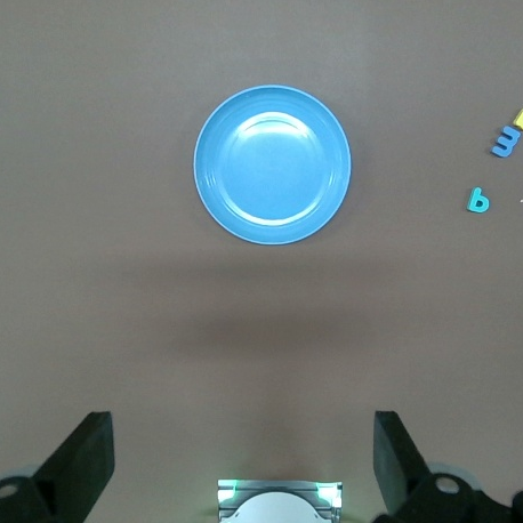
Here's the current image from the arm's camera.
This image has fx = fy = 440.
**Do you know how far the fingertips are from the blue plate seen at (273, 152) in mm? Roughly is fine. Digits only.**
449

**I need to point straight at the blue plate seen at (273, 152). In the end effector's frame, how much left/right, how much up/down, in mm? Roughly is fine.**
right by 10 and up by 157

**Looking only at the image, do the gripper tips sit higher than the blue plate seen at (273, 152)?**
no

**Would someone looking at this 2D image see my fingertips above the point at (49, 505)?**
yes

